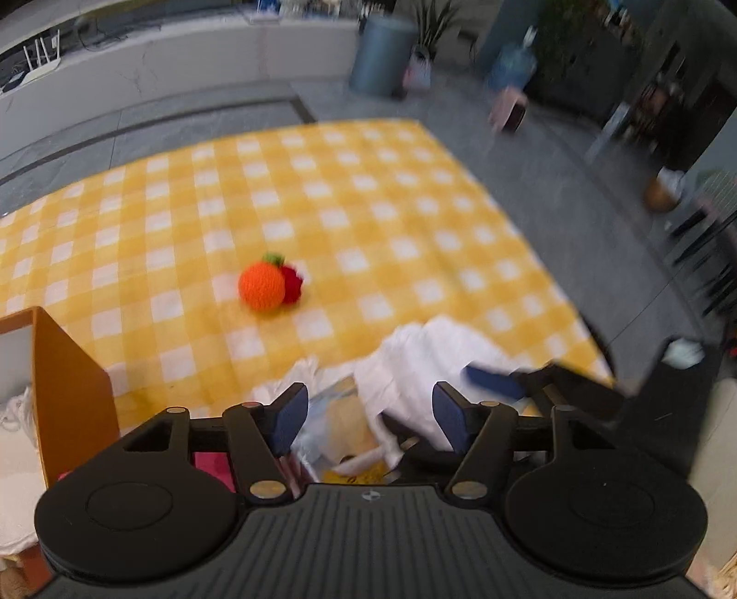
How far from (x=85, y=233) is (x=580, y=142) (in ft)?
8.881

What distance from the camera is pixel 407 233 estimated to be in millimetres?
367

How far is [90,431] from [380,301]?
263 mm

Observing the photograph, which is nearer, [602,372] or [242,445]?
[242,445]

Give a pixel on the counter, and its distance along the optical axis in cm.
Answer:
(346, 221), 35.5 cm

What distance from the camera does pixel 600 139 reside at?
2202mm

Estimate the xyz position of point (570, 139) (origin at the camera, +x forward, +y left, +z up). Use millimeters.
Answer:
(1866, -1384, 1165)

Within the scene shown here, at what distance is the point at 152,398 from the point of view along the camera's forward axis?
22.1 cm

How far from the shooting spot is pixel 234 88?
117.7 cm

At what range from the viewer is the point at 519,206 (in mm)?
1172

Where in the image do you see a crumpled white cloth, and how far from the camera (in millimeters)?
[424, 364], 261 millimeters

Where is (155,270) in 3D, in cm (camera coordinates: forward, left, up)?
(27.3, 19.9, 3.5)

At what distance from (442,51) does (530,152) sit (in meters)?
0.930

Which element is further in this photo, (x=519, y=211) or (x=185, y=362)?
(x=519, y=211)

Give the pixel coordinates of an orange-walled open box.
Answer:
[69, 383]

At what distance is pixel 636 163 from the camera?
7.701ft

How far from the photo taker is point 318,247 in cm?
33.0

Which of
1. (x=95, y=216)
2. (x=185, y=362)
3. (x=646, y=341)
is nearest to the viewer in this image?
(x=185, y=362)

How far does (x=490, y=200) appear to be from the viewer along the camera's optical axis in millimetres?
446

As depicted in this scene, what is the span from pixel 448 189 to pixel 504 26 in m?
2.233
